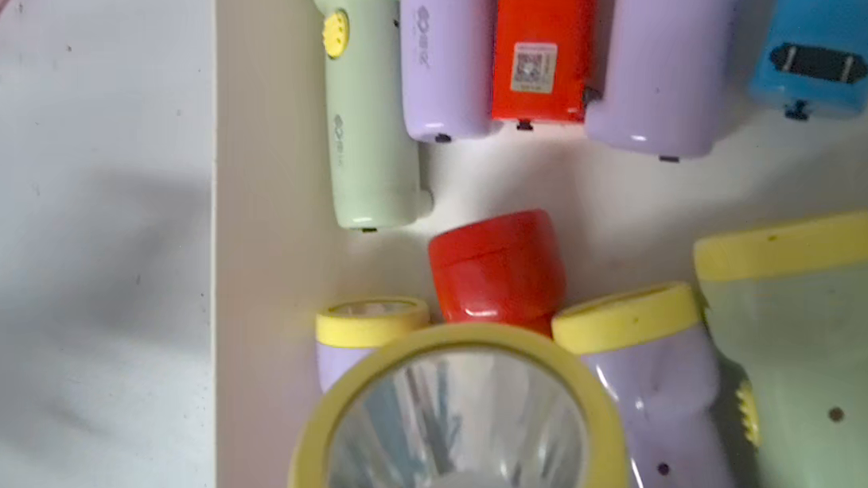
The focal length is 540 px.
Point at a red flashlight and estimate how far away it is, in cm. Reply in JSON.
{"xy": [496, 262], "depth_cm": 18.0}
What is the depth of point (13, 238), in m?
0.44
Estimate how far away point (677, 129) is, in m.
0.16
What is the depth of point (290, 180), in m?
0.22
